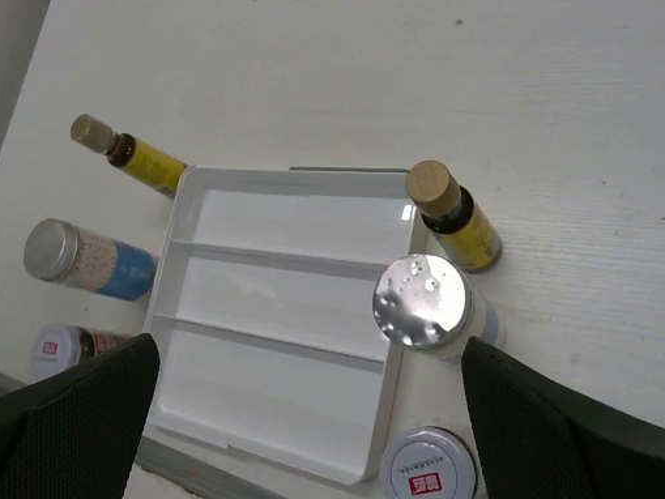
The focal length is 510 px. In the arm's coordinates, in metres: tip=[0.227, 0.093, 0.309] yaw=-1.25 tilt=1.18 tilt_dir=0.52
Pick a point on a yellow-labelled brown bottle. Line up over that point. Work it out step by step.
Yellow-labelled brown bottle: pixel (454, 217)
Where the gripper would land: (489, 390)
Gap right in the picture ≈ 0.005 m, after correcting for the viewing angle (in raw pixels, the point is left of the landing spot)
Gap up in the picture ≈ 0.106 m
Picture right, in the arm's axes = (cos(yaw), sin(yaw)) = (cos(-1.25), sin(-1.25)) = (0.315, -0.949)
Picture up, in the arm's axes = (-sin(yaw), cos(yaw)) = (0.949, 0.315)
Move = gap right · picture right + gap up · picture up = 0.005 · (0.315, -0.949) + 0.106 · (0.949, 0.315) = (0.102, 0.029) m
Target = tip + move = (0.227, 0.093) + (0.102, 0.029) = (0.329, 0.122) m
Distance to move = √(0.102² + 0.029²) = 0.106 m
Lined up to begin with (within 0.02 m)? 0.106 ≥ 0.02, so no
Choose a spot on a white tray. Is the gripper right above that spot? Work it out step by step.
White tray: pixel (280, 371)
Where the gripper would land: (489, 390)
Gap right in the picture ≈ -0.193 m
Gap up in the picture ≈ 0.021 m
Picture right, in the arm's axes = (cos(yaw), sin(yaw)) = (cos(-1.25), sin(-1.25)) = (0.315, -0.949)
Picture up, in the arm's axes = (-sin(yaw), cos(yaw)) = (0.949, 0.315)
Move = gap right · picture right + gap up · picture up = -0.193 · (0.315, -0.949) + 0.021 · (0.949, 0.315) = (-0.041, 0.190) m
Target = tip + move = (0.227, 0.093) + (-0.041, 0.190) = (0.186, 0.283) m
Distance to move = √((-0.041)² + 0.190²) = 0.194 m
Lined up (within 0.02 m)? 0.194 ≥ 0.02, so no
